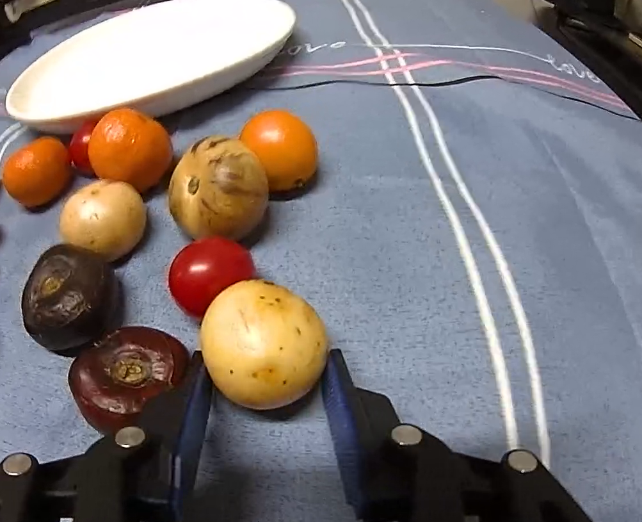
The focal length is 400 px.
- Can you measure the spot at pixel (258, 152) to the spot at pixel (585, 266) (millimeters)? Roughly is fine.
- approximately 159 millimetres
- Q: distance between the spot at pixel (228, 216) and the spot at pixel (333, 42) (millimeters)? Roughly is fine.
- approximately 227 millimetres
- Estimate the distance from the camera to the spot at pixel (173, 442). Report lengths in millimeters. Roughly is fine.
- approximately 71 millimetres
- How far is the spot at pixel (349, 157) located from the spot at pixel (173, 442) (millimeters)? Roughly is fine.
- approximately 166 millimetres
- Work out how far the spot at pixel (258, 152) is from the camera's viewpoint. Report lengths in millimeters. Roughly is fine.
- approximately 168 millimetres
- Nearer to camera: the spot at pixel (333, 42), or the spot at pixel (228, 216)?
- the spot at pixel (228, 216)
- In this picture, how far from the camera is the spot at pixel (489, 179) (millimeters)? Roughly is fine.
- approximately 190 millimetres
